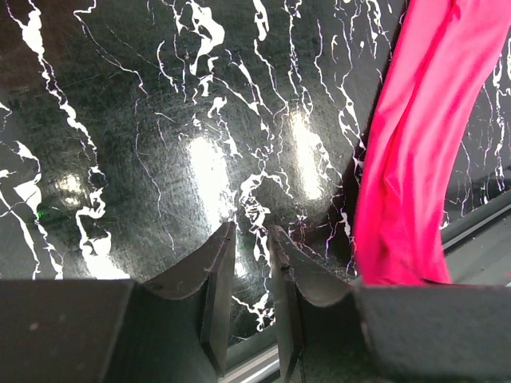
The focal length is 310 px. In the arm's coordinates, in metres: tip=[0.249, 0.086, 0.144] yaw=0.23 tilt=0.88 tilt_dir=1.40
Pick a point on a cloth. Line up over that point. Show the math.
Cloth: pixel (451, 40)
Where the gripper would land: (187, 205)
Offset right in the picture ≈ 0.320 m
Offset up in the picture ≈ 0.194 m
Picture right, in the arm's axes = (cos(yaw), sin(yaw)) = (cos(0.23), sin(0.23)) = (0.974, 0.228)
Picture up, in the arm's axes = (-sin(yaw), cos(yaw)) = (-0.228, 0.974)
Move = offset right * picture right + offset up * picture up = 0.320 * (0.974, 0.228) + 0.194 * (-0.228, 0.974) = (0.267, 0.262) m
New position = tip + move = (0.249, 0.086) + (0.267, 0.262) = (0.516, 0.348) m
Length of the move = sqrt(0.267^2 + 0.262^2) = 0.374 m
Lined up before moving (within 0.02 m)? 0.374 >= 0.02, so no
